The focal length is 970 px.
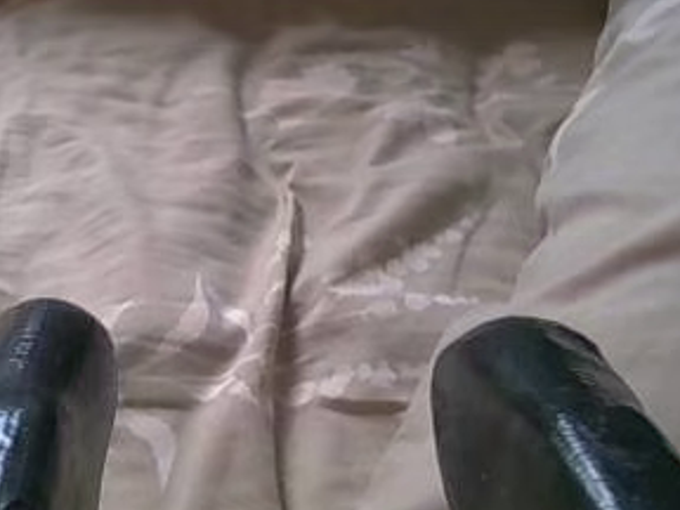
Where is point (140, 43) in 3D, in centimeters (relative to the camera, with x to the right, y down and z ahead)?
(-11.3, -12.0, 53.0)

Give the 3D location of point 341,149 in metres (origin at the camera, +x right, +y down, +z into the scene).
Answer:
(-0.001, -0.051, 0.474)

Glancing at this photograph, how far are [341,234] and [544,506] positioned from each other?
1.152 feet

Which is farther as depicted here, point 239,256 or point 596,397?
point 239,256

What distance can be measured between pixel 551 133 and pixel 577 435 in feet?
1.446

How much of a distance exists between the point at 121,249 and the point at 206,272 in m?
0.040

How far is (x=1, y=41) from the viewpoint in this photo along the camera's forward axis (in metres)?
0.521

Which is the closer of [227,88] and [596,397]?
[596,397]

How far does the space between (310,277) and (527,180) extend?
0.130 metres

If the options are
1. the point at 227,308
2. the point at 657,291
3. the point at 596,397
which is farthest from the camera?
the point at 227,308

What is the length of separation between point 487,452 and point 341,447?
254mm

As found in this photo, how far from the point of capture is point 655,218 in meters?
0.301

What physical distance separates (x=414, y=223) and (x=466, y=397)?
0.340 metres

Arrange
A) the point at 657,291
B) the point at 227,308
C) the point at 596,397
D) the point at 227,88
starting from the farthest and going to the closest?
the point at 227,88, the point at 227,308, the point at 657,291, the point at 596,397

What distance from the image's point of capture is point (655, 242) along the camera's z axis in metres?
0.292

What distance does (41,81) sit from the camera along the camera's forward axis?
1.626 ft

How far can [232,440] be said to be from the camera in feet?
1.093

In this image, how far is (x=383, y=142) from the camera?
482 mm

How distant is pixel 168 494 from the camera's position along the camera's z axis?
1.029ft

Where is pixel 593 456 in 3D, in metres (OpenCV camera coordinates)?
(0.019, 0.015, 0.074)

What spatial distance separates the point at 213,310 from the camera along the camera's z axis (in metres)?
0.380

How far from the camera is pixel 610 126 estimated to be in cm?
38.8
